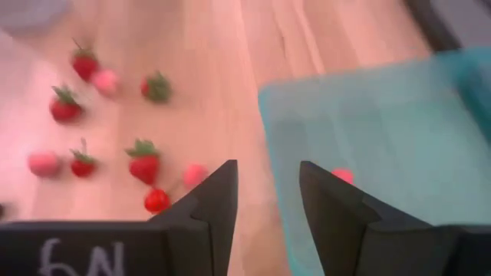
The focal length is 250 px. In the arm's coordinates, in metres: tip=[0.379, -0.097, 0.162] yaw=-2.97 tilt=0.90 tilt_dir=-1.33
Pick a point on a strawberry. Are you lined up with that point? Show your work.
Strawberry: pixel (146, 162)
Where the gripper would land, going straight down: (268, 240)
Gap right in the image ~ -0.129 m
Gap up in the image ~ 0.074 m
Image right, in the arm's axes = (cos(yaw), sin(yaw)) = (cos(-2.97), sin(-2.97)) = (-0.985, -0.171)
Image up, in the arm's axes = (-sin(yaw), cos(yaw)) = (0.171, -0.985)
Move = gap right * image right + gap up * image up = -0.129 * (-0.985, -0.171) + 0.074 * (0.171, -0.985) = (0.140, -0.051) m
Target = tip + move = (0.379, -0.097) + (0.140, -0.051) = (0.519, -0.148) m
Distance to move = sqrt(0.140**2 + (-0.051)**2) = 0.149 m
Lined up (within 0.02 m)? 0.149 >= 0.02, so no
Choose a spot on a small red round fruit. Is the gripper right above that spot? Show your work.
Small red round fruit: pixel (157, 202)
Where the gripper would land, going straight down: (268, 240)
Gap right in the image ~ -0.113 m
Gap up in the image ~ 0.033 m
Image right, in the arm's axes = (cos(yaw), sin(yaw)) = (cos(-2.97), sin(-2.97)) = (-0.985, -0.171)
Image up, in the arm's axes = (-sin(yaw), cos(yaw)) = (0.171, -0.985)
Move = gap right * image right + gap up * image up = -0.113 * (-0.985, -0.171) + 0.033 * (0.171, -0.985) = (0.117, -0.013) m
Target = tip + move = (0.379, -0.097) + (0.117, -0.013) = (0.496, -0.110) m
Distance to move = sqrt(0.117**2 + (-0.013)**2) = 0.118 m
Lined up (within 0.02 m)? 0.118 >= 0.02, so no
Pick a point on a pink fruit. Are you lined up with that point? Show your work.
Pink fruit: pixel (43, 160)
Where the gripper would land, going straight down: (268, 240)
Gap right in the image ~ -0.254 m
Gap up in the image ~ 0.080 m
Image right, in the arm's axes = (cos(yaw), sin(yaw)) = (cos(-2.97), sin(-2.97)) = (-0.985, -0.171)
Image up, in the arm's axes = (-sin(yaw), cos(yaw)) = (0.171, -0.985)
Move = gap right * image right + gap up * image up = -0.254 * (-0.985, -0.171) + 0.080 * (0.171, -0.985) = (0.264, -0.035) m
Target = tip + move = (0.379, -0.097) + (0.264, -0.035) = (0.643, -0.132) m
Distance to move = sqrt(0.264**2 + (-0.035)**2) = 0.266 m
Lined up (within 0.02 m)? 0.266 >= 0.02, so no
